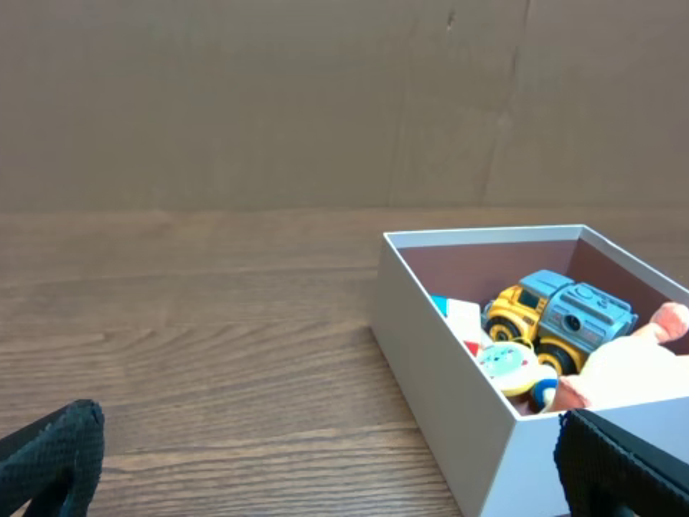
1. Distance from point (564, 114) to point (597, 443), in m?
0.657 m
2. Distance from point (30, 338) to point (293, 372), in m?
0.208 m
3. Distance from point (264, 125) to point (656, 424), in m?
0.472 m
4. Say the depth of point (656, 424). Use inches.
9.4 in
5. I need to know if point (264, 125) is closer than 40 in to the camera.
yep
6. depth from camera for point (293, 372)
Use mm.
350 mm
